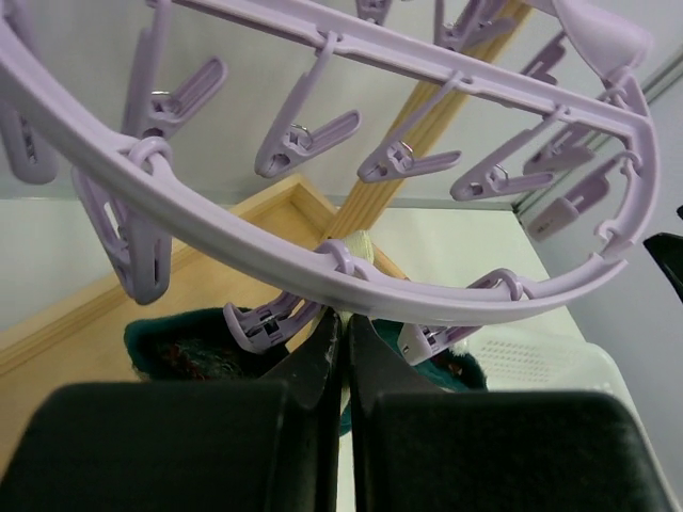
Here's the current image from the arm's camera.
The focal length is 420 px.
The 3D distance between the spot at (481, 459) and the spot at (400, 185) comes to 46.3 centimeters.
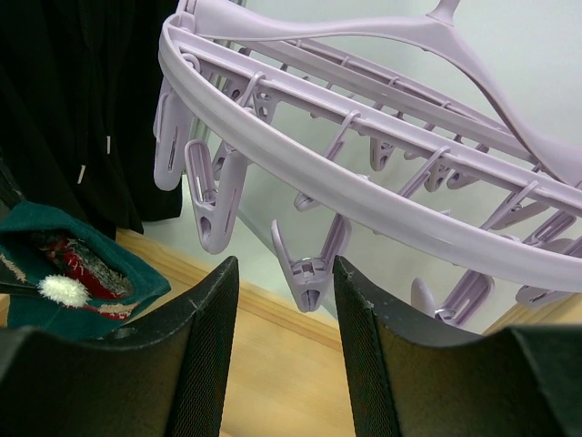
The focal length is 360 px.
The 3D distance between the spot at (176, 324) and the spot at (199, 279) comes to 50.2 centimeters.
